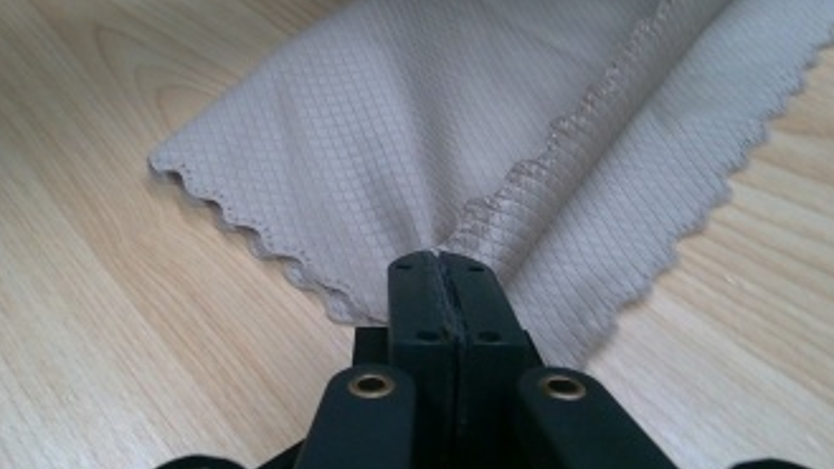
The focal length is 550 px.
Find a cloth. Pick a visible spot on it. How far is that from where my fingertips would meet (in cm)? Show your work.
Where the fingertips would meet: pixel (433, 313), depth ~ 11.2 cm
Cloth: pixel (510, 122), depth ~ 15.8 cm
Forward = object depth - fingertip depth = 15.8 - 11.2 = 4.6 cm
Right of the fingertips ~ 2.6 cm
Down from the fingertips ~ -5.2 cm
Total distance = sqrt(forward**2 + right**2 + down**2) = sqrt(4.6**2 + 2.6**2 + (-5.2)**2) = 7.4 cm
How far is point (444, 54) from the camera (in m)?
0.172
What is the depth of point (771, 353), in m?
0.118
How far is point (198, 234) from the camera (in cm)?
14.2
